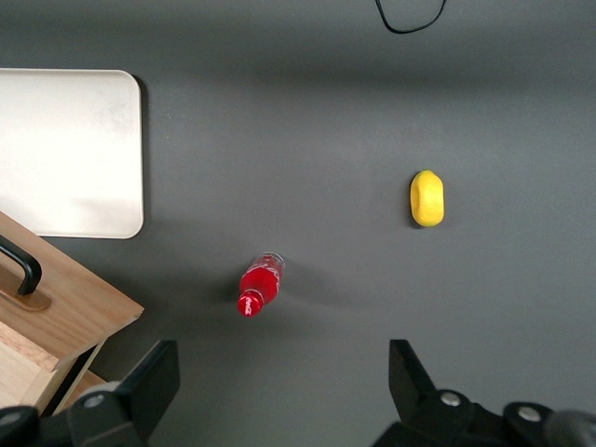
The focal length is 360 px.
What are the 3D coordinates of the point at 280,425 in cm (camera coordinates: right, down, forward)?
(-3.8, 35.9, 63.5)

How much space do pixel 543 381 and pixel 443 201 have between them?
1.179ft

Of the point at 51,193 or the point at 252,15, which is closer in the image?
the point at 252,15

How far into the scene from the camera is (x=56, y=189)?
599 mm

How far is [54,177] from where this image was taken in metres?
0.596

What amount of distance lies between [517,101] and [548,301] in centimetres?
33.1

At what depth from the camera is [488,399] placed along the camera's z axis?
2.022ft

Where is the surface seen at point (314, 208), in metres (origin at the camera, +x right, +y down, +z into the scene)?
(0.020, -0.026, 0.588)

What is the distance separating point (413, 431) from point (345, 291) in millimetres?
532

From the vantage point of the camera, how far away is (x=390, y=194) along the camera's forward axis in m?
0.582

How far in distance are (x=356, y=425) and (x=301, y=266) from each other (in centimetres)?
30.2

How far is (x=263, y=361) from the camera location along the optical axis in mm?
622

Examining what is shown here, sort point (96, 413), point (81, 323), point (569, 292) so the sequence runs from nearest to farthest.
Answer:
point (96, 413) → point (81, 323) → point (569, 292)

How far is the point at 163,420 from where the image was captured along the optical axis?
64.2cm

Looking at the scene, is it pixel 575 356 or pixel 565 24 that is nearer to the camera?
pixel 565 24

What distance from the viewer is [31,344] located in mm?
300

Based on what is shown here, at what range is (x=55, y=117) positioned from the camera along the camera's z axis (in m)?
0.585

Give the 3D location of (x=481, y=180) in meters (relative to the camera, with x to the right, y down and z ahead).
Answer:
(0.289, -0.071, 0.575)

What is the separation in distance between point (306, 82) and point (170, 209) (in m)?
0.303

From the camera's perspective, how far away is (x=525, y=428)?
3.30 inches

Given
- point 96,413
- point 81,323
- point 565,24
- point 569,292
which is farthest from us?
point 569,292

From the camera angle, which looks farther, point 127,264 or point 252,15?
point 127,264

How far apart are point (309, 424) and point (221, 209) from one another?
0.409 m
